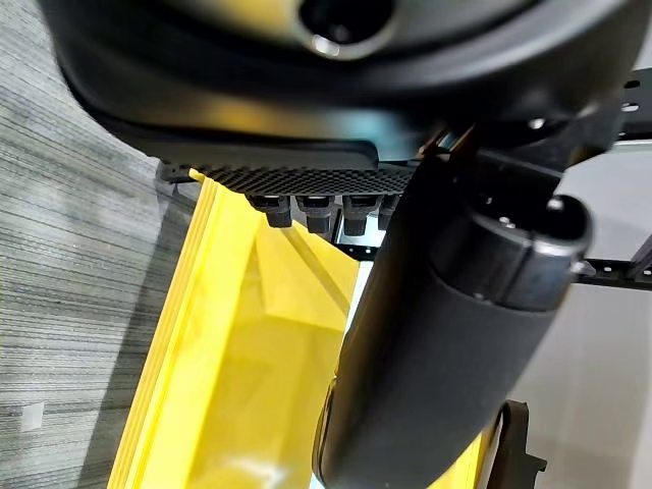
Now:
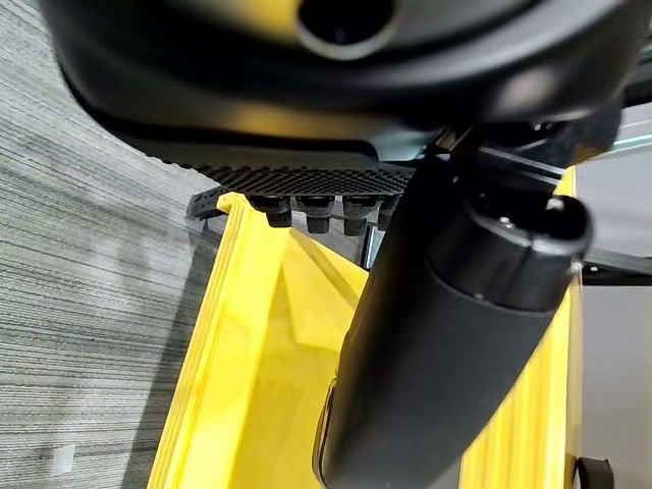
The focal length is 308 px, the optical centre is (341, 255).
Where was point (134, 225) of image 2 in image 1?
[101, 186]
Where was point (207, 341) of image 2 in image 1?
[179, 312]
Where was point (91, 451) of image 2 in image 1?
[60, 409]
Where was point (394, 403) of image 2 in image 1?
on the gripper
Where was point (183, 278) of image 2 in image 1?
[152, 244]
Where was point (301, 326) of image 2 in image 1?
[272, 299]
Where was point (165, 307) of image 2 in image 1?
[133, 272]
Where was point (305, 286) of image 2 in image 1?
[278, 261]
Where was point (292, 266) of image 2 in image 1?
[265, 241]
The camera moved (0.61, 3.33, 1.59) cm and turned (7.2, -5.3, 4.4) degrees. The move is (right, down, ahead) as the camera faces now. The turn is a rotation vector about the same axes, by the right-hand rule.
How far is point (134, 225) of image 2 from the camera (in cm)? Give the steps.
Same point in image 1: (101, 186)
Lens distortion: small
Corrected for the turn = (101, 186) rotated by (-7.2, 5.3, -4.4) degrees = (144, 245)
Disparity in y = 245 − 225 = 20 px
Pixels from centre = 245 − 255 = -10 px
Depth = (focal length × move down − pixels from centre × move ahead) ÷ disparity = (308 × 3.33 − (-10) × 1.59) ÷ 20 = (1025.64 − (-15.9)) ÷ 20 = 1041.54 ÷ 20 = 52.1 cm
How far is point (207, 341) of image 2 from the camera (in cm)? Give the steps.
Same point in image 1: (179, 312)
Lens distortion: small
Corrected for the turn = (179, 312) rotated by (-7.2, 5.3, -4.4) degrees = (215, 361)
Disparity in y = 361 − 341 = 20 px
Pixels from centre = 361 − 255 = 106 px
Depth = (focal length × move down − pixels from centre × move ahead) ÷ disparity = (308 × 3.33 − 106 × 1.59) ÷ 20 = (1025.64 − 168.54) ÷ 20 = 857.1 ÷ 20 = 42.9 cm
